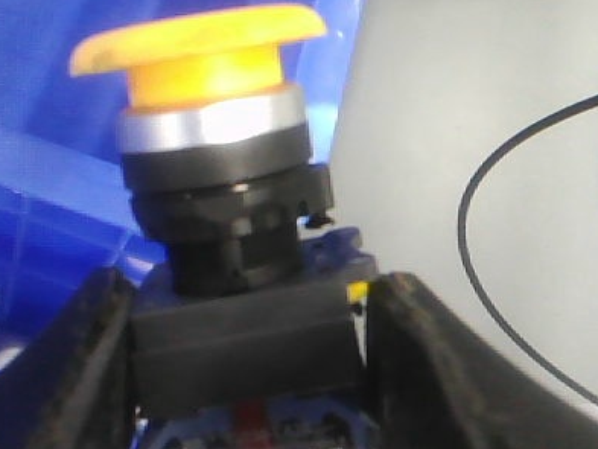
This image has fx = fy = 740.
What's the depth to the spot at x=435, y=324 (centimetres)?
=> 10.4
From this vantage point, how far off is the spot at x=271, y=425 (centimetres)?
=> 11.1
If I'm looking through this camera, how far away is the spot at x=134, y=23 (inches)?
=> 15.1
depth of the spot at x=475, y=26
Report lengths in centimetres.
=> 128.9
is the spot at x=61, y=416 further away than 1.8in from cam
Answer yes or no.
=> yes
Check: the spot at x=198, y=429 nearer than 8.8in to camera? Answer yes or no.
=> yes
